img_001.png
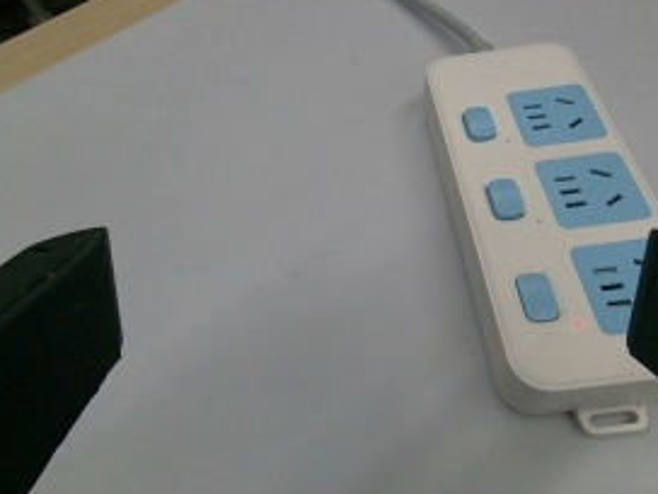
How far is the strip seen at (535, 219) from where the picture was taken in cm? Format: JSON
{"estimate_cm": 19.5}
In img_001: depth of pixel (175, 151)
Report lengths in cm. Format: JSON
{"estimate_cm": 28.0}
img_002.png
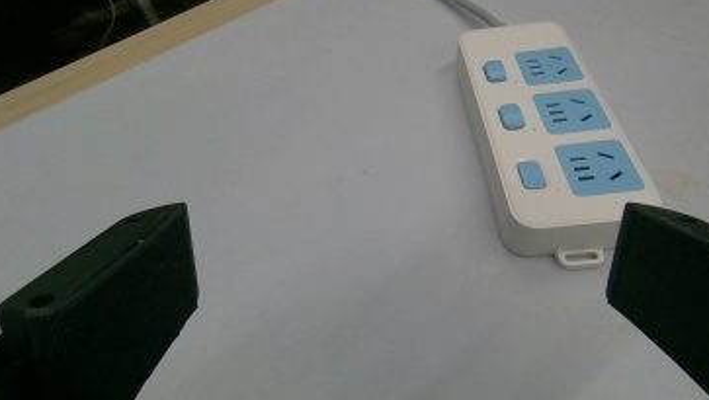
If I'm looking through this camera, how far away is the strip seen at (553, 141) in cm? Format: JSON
{"estimate_cm": 22.2}
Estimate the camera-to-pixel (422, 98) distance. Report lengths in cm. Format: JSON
{"estimate_cm": 30.1}
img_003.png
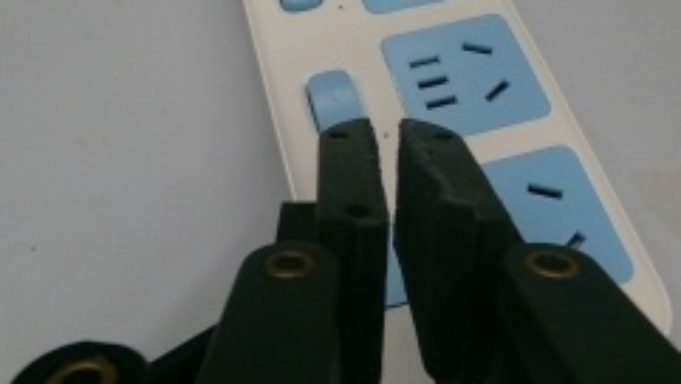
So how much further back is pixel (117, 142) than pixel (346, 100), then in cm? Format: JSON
{"estimate_cm": 3.3}
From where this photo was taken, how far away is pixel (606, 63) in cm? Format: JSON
{"estimate_cm": 18.7}
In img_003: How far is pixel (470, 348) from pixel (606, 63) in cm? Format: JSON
{"estimate_cm": 13.8}
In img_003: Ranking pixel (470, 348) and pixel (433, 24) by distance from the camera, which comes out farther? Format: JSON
{"estimate": "pixel (433, 24)"}
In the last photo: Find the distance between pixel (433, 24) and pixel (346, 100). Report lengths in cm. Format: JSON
{"estimate_cm": 3.4}
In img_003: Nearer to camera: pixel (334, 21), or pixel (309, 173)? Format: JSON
{"estimate": "pixel (309, 173)"}
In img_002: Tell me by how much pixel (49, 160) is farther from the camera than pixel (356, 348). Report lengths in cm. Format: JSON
{"estimate_cm": 11.3}
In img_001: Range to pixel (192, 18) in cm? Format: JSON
{"estimate_cm": 34.9}
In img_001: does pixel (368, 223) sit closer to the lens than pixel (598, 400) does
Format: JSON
{"estimate": false}
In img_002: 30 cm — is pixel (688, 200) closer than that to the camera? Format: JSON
{"estimate": true}
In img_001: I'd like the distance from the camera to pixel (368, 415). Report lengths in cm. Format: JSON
{"estimate_cm": 19.1}
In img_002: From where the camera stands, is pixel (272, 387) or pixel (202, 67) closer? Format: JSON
{"estimate": "pixel (272, 387)"}
